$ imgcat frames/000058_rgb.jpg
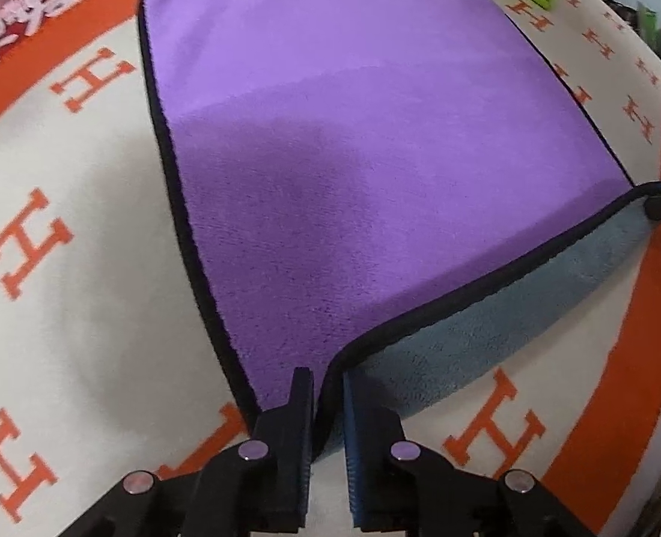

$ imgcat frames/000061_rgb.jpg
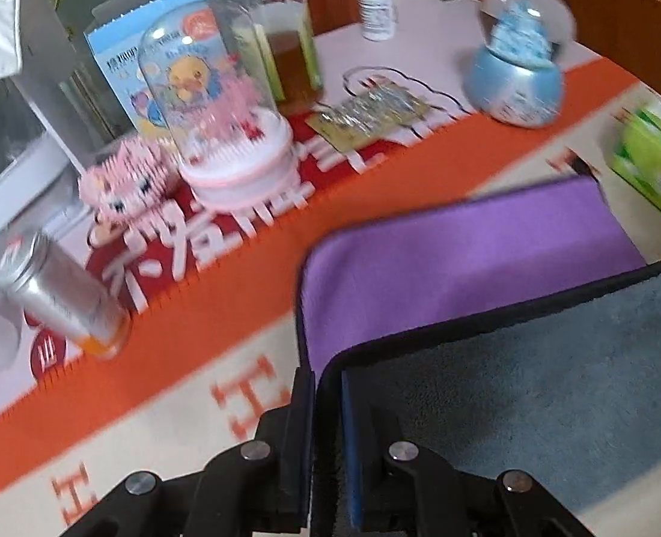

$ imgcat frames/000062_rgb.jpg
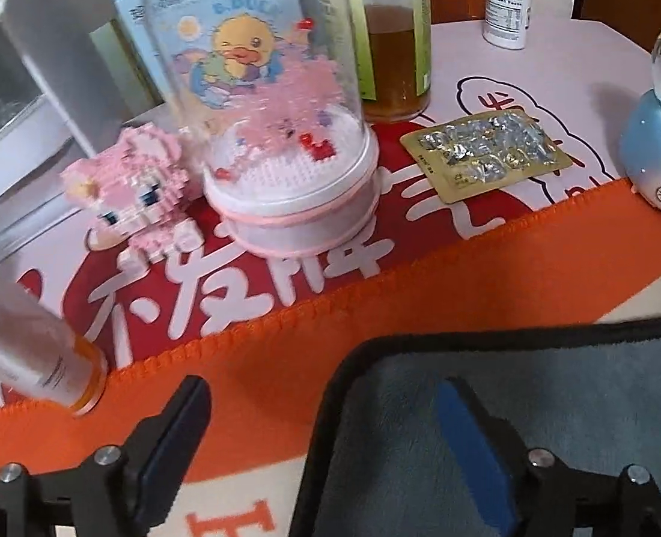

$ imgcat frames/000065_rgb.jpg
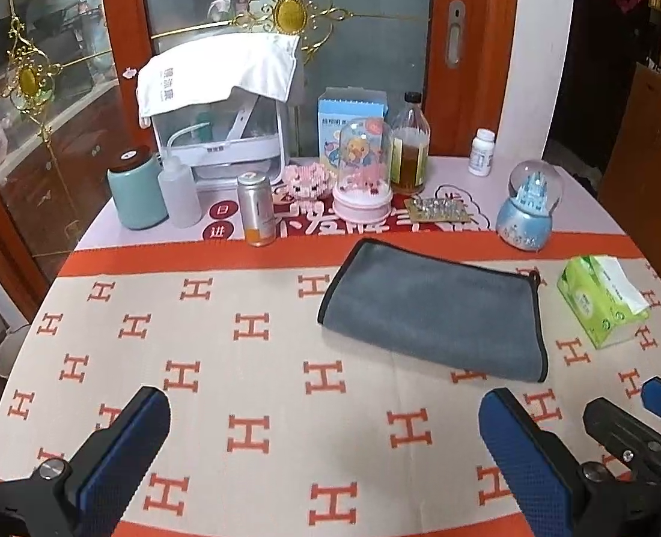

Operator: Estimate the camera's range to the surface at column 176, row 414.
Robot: approximately 37.9 centimeters
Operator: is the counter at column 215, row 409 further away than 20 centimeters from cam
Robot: yes
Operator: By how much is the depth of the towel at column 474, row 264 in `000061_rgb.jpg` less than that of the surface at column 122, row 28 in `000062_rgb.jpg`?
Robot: 5.0 centimeters
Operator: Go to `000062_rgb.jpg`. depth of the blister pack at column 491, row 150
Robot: approximately 24.1 centimeters
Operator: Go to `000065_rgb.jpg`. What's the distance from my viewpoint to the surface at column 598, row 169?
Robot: approximately 240.7 centimeters
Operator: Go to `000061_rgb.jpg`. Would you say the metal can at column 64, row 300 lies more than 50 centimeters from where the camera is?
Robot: no
